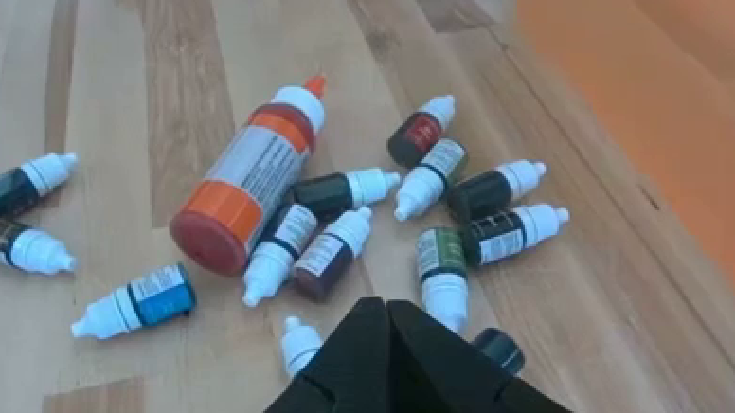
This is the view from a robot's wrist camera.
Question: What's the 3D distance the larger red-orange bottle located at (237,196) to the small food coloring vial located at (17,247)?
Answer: 0.096 meters

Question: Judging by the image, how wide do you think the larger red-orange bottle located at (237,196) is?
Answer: 0.032 meters

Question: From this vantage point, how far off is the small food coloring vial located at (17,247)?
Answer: 0.258 meters

